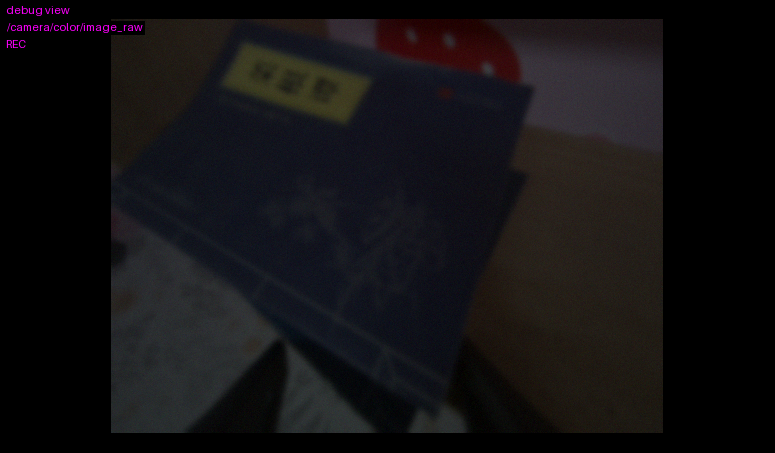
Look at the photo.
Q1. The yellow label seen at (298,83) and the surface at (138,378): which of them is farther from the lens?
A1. the surface at (138,378)

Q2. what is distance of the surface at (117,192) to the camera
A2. 102 millimeters

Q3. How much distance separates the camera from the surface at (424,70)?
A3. 123 millimeters

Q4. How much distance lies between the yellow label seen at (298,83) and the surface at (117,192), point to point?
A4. 103 millimeters

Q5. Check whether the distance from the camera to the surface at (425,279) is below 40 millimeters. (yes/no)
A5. no

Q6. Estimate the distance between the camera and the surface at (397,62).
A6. 127 millimeters

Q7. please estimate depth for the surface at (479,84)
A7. 118 millimeters

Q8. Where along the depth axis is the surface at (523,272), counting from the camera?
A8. 125 millimeters

